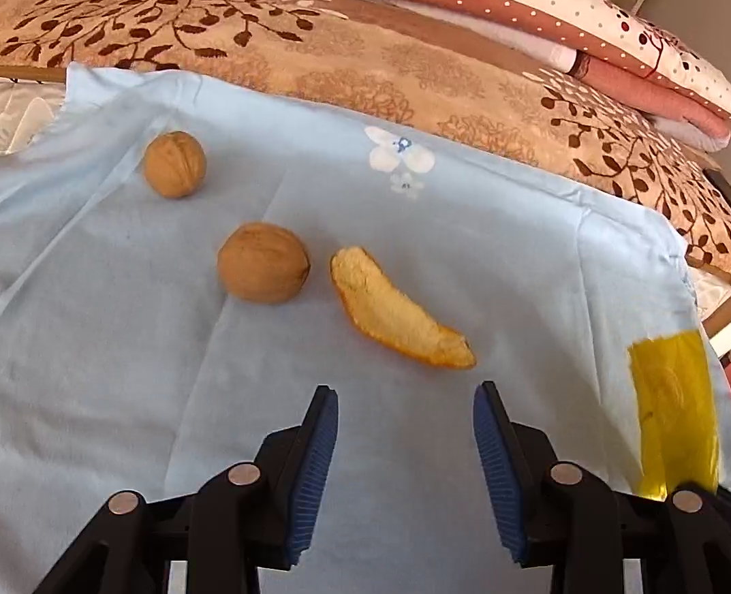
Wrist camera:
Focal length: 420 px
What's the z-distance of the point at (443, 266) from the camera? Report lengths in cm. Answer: 22.5 cm
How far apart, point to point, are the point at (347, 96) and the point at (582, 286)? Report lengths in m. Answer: 0.231 m
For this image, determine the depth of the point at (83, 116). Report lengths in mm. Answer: 195 mm
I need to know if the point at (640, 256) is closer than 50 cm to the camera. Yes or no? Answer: yes
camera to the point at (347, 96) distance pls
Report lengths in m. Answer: 0.313 m
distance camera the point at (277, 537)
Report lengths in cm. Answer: 6.5 cm
